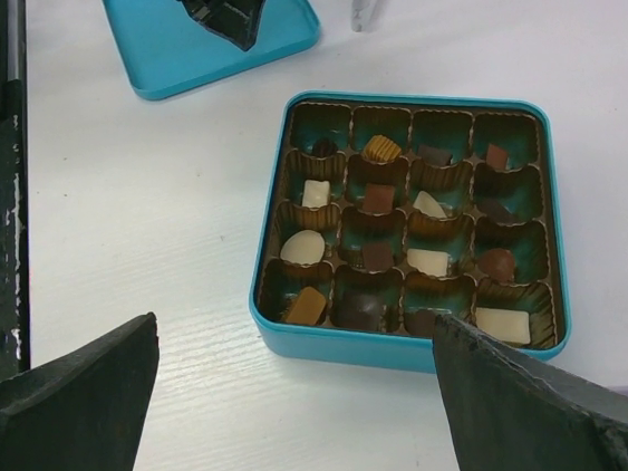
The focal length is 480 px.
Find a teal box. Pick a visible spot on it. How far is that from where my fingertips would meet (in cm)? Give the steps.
Where the fingertips would meet: pixel (293, 324), depth ≈ 15.0 cm
Teal box: pixel (490, 184), depth ≈ 33.5 cm
Ahead = object depth - fingertip depth = 33.5 - 15.0 = 18.5 cm
Right of the fingertips ≈ 13.5 cm
Down from the fingertips ≈ -7.6 cm
Total distance = √(ahead² + right² + down²) = √(18.5² + 13.5² + (-7.6)²) = 24.1 cm
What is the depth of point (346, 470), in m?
0.29
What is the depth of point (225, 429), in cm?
30.8
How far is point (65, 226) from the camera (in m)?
0.39
